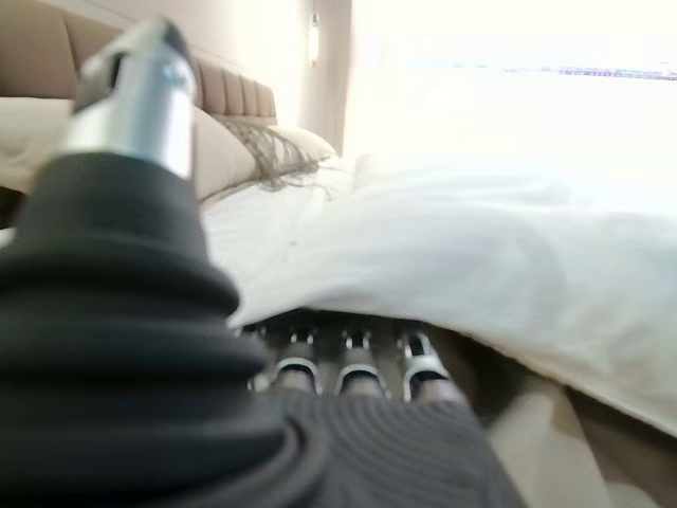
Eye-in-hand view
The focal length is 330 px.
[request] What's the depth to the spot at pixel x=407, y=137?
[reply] The depth is 337.2 centimeters.
